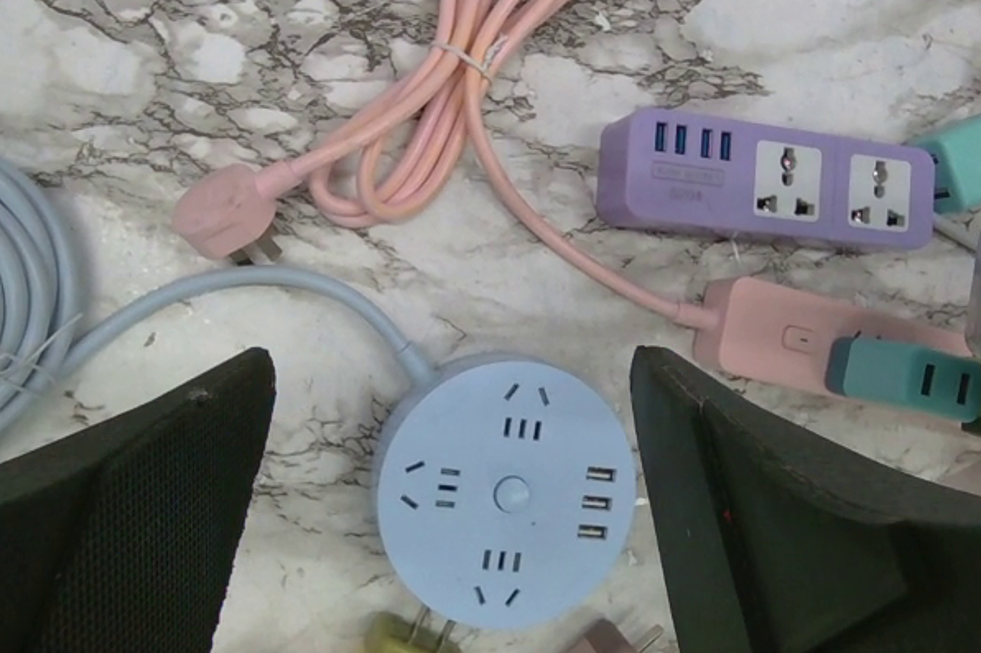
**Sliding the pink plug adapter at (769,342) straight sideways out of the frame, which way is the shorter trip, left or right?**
Right

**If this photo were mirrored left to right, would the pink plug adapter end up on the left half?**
Yes

